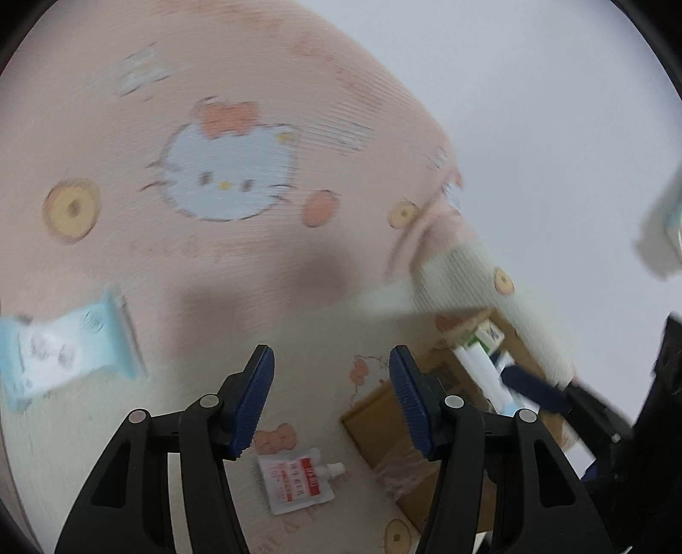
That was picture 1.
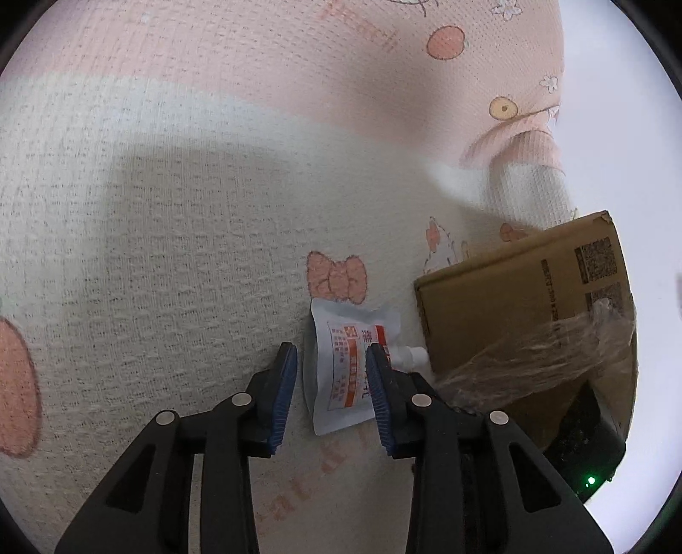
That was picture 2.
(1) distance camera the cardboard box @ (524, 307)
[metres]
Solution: 0.16 m
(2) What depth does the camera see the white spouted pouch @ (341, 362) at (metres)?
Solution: 0.13 m
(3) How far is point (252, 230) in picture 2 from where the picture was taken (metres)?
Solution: 0.13 m
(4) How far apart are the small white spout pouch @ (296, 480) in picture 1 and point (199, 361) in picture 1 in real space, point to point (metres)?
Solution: 0.18 m
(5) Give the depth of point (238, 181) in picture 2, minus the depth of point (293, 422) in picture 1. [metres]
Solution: -0.16 m
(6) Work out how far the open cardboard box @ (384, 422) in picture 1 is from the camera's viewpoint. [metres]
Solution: 0.26 m
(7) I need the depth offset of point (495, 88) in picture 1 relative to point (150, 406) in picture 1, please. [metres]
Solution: 0.25 m
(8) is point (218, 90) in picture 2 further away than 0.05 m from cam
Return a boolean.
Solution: true
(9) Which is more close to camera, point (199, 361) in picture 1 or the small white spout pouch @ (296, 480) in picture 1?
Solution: the small white spout pouch @ (296, 480) in picture 1
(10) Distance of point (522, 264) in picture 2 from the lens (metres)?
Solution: 0.16 m
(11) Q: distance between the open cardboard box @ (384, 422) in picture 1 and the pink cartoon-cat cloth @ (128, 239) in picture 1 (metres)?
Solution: 0.35 m
